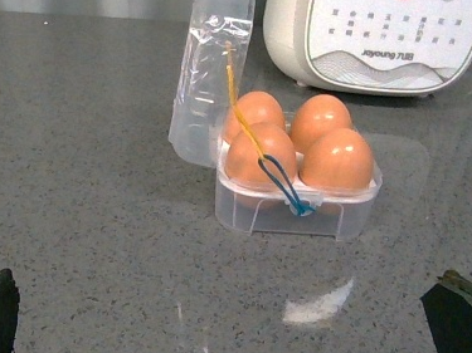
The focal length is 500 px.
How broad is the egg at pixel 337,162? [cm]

4.0 centimetres

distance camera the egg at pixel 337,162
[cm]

29.0 centimetres

